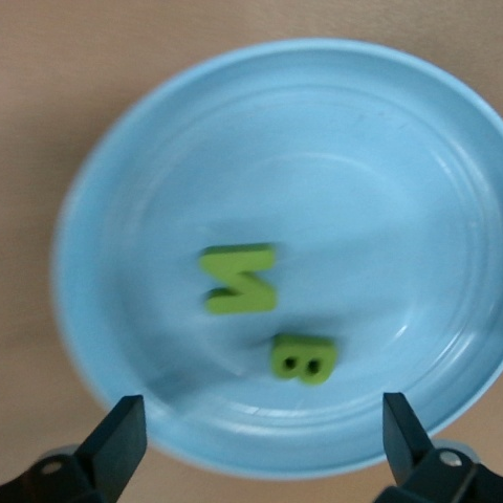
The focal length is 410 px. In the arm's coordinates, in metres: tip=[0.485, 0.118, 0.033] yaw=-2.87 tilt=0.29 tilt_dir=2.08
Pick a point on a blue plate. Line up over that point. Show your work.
Blue plate: at (341, 152)
Going straight down, the gripper lands at: (262, 349)
Error right in the image: about 0.035 m
Error up in the image: about 0.093 m
Image right, in the arm's axes = (cos(yaw), sin(yaw)) = (cos(-2.87), sin(-2.87)) = (-0.963, -0.268)
Image up, in the arm's axes = (-sin(yaw), cos(yaw)) = (0.268, -0.963)
Move = error right * image right + error up * image up = 0.035 * (-0.963, -0.268) + 0.093 * (0.268, -0.963) = (-0.009, -0.099) m
New position = tip + move = (0.485, 0.118) + (-0.009, -0.099) = (0.476, 0.019) m
Length of the move = sqrt((-0.009)^2 + (-0.099)^2) = 0.099 m
Lined up before the move (within 0.02 m)? 0.099 >= 0.02, so no
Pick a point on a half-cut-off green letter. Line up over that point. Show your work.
Half-cut-off green letter: at (231, 264)
Going straight down, the gripper lands at: (262, 349)
Error right in the image: about -0.012 m
Error up in the image: about 0.048 m
Image right, in the arm's axes = (cos(yaw), sin(yaw)) = (cos(-2.87), sin(-2.87)) = (-0.963, -0.268)
Image up, in the arm's axes = (-sin(yaw), cos(yaw)) = (0.268, -0.963)
Move = error right * image right + error up * image up = -0.012 * (-0.963, -0.268) + 0.048 * (0.268, -0.963) = (0.024, -0.043) m
New position = tip + move = (0.485, 0.118) + (0.024, -0.043) = (0.509, 0.075) m
Length of the move = sqrt(0.024^2 + (-0.043)^2) = 0.049 m
Lined up before the move (within 0.02 m)? 0.049 >= 0.02, so no
